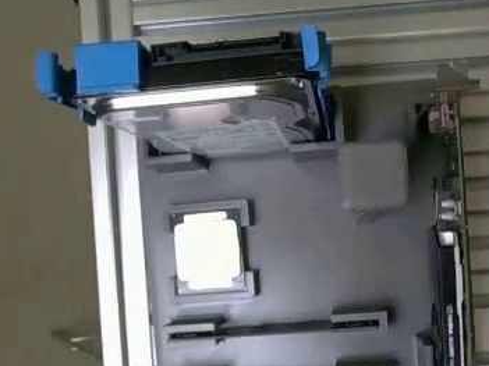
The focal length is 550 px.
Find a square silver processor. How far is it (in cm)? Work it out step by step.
Position in the image: (211, 258)
Edges: (208, 204), (216, 301)
Span in the image = √((216 − 208)² + (301 − 204)²) = 97 px
True span ≈ 6.3 cm
Distance from the camera = focal length × true span / span in the image = 550 × 6.3 / 97 = 35.7 cm
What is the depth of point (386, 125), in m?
0.356
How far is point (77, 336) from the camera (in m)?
1.270
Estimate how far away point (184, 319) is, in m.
0.366
